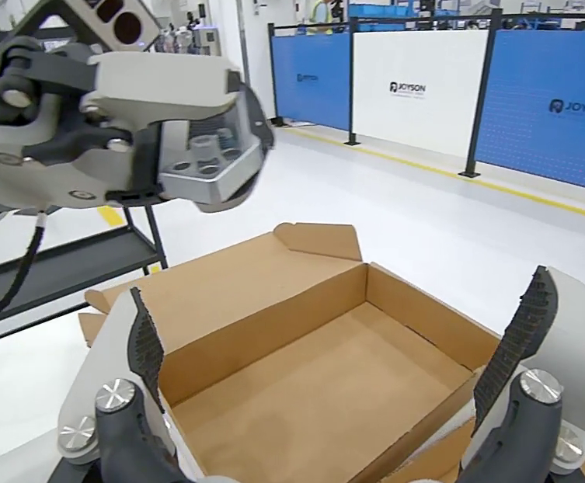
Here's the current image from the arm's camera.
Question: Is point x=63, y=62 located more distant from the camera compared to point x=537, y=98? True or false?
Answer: false

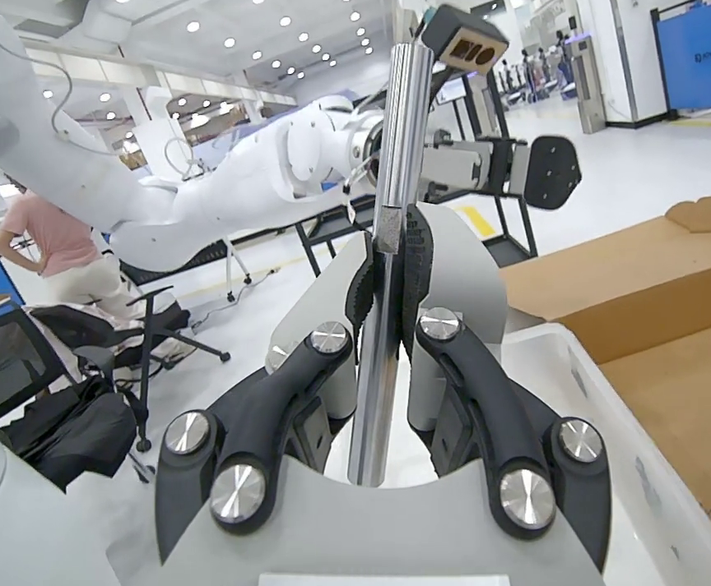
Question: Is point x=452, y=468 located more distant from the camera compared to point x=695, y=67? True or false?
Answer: false

